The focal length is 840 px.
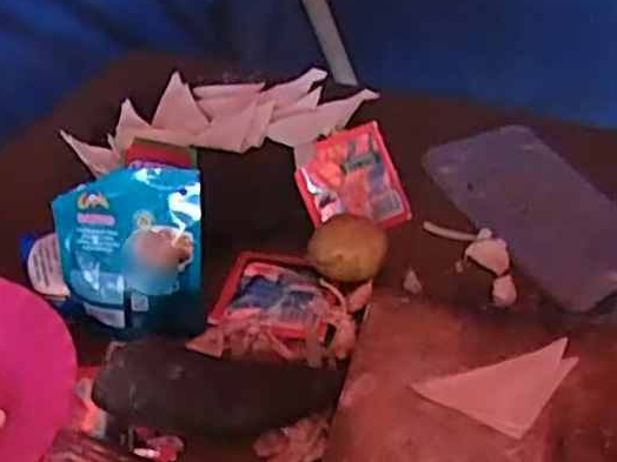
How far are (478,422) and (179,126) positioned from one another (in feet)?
1.274

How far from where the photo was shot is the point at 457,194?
679mm

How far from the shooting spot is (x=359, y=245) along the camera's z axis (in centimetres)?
57.0

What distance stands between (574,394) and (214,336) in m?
0.222

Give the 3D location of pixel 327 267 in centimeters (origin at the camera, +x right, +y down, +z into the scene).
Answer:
(1.3, 2.5, 57.4)

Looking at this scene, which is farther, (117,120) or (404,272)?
(117,120)

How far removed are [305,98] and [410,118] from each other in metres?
0.093

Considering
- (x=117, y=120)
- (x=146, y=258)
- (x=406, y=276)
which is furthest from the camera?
(x=117, y=120)

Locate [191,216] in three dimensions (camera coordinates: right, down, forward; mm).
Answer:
(-70, -8, 500)

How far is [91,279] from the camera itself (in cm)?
52.7

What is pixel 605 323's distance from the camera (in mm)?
538

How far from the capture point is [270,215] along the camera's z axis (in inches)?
27.03

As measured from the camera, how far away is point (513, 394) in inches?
19.16

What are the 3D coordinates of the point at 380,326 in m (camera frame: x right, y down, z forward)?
(0.046, 0.061, 0.534)

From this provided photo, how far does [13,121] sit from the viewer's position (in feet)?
3.839

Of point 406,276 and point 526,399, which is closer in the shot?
point 526,399

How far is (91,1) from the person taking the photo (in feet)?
4.093

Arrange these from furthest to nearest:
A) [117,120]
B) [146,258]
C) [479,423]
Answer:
1. [117,120]
2. [146,258]
3. [479,423]

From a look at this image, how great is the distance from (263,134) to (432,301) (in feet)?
0.827

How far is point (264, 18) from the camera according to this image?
1468mm

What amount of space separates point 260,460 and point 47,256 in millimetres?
209

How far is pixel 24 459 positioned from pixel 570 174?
468mm

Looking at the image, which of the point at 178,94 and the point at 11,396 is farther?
the point at 178,94
